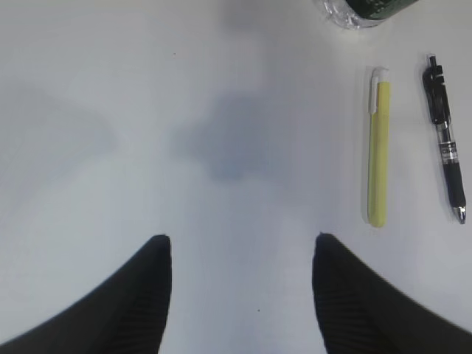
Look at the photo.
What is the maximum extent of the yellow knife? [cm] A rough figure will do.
It measures roughly 13 centimeters.
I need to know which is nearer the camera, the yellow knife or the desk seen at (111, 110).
Going with the desk.
